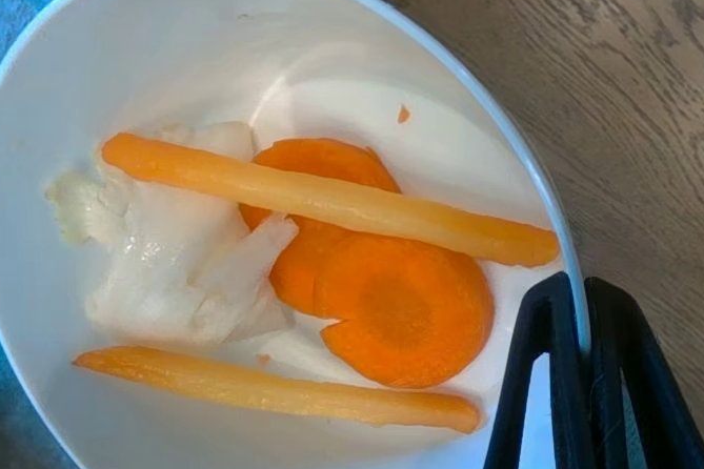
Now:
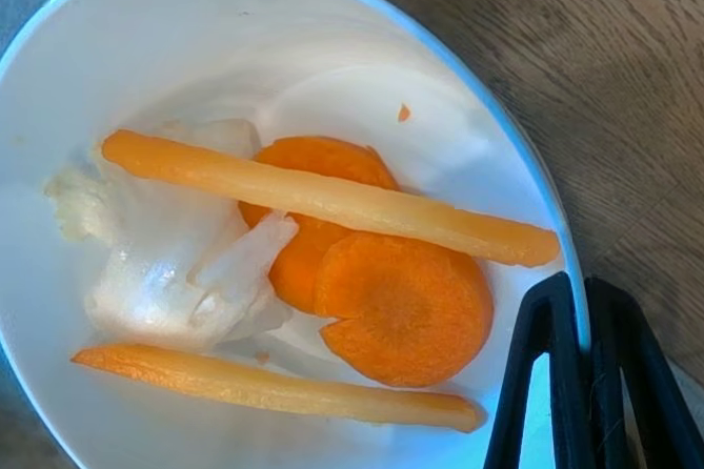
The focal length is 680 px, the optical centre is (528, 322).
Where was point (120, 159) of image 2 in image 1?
moved
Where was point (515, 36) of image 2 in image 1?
[539, 128]
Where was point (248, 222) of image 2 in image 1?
moved
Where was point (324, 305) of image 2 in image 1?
moved
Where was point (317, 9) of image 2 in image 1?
on the gripper
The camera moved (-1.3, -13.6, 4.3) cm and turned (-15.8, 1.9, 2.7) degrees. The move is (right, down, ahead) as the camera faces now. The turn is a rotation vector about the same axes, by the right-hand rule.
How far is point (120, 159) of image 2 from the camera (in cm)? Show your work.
In image 1: it moved, so can't triangulate
Depth ~ 13.1 cm
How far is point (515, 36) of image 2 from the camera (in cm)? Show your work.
In image 1: (539, 128)
Lens distortion: small
Without the rotation = (539, 128) rotated by (15.8, -1.9, -2.7) degrees = (501, -98)
Shift in y = -98 - 36 = -134 px
Pixels from centre = -98 - 322 = -420 px
Depth = (focal length * move down - pixels from centre * move ahead) / shift = (680 * (-13.6) - (-420) * 4.3) / (-134) = (-9248 - (-1806)) / (-134) = -7442 / (-134) = 55.5 cm
